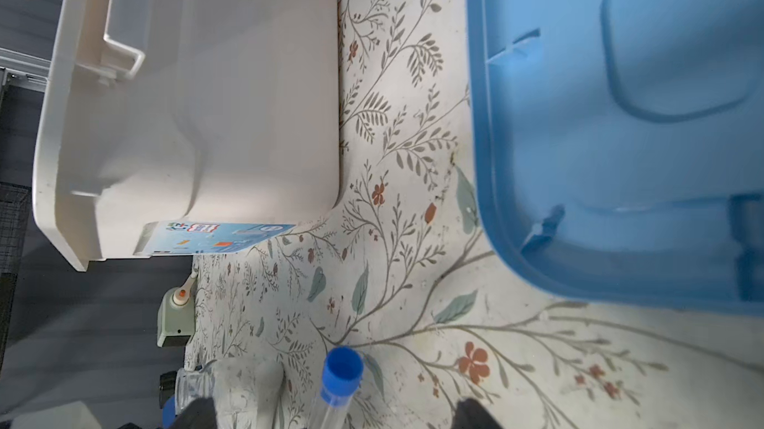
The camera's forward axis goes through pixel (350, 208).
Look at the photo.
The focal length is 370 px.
> State the position of the blue lid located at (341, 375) relative to the fingertips of the gripper as x, y, z values in mm, with the camera axes being x right, y down, z forward.
[4, 10, 48]
